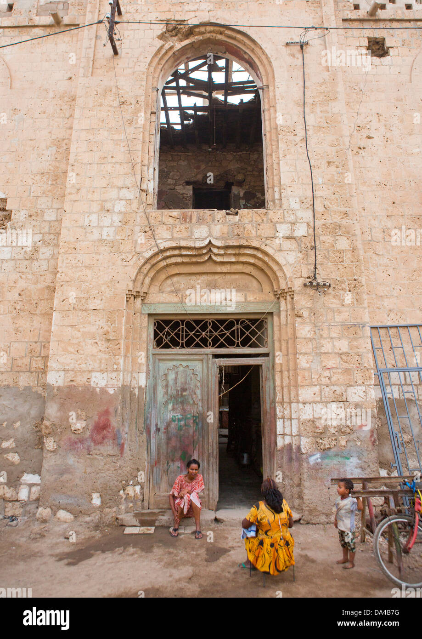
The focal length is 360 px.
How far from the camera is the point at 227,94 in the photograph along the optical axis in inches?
353

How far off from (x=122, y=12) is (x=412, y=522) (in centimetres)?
887

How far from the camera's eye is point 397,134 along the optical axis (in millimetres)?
6527

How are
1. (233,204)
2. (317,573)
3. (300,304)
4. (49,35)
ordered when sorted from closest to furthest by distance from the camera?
(317,573) → (300,304) → (49,35) → (233,204)

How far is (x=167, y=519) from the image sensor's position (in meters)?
4.90

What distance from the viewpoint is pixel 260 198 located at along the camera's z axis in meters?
10.2

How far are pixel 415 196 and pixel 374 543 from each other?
18.0ft

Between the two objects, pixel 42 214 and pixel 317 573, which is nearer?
pixel 317 573

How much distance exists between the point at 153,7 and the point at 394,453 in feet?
27.8

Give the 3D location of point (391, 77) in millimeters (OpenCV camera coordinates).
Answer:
(3353, -4472, 6730)

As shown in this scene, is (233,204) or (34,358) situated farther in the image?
(233,204)

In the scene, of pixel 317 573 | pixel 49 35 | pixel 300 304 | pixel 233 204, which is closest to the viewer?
pixel 317 573

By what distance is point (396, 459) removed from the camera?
498 centimetres

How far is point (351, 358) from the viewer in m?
5.25

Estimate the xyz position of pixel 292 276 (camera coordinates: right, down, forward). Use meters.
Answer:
(1.23, -0.64, 5.51)

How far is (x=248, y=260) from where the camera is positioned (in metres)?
5.77

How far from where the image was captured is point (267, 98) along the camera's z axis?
6.39 metres

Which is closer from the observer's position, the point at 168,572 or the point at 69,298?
the point at 168,572

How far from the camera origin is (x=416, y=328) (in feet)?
19.2

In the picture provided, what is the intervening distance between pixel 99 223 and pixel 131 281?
42.9 inches

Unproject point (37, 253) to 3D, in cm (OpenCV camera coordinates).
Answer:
(-289, -109, 605)

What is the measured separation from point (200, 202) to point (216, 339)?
6159mm

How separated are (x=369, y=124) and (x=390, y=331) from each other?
377 cm
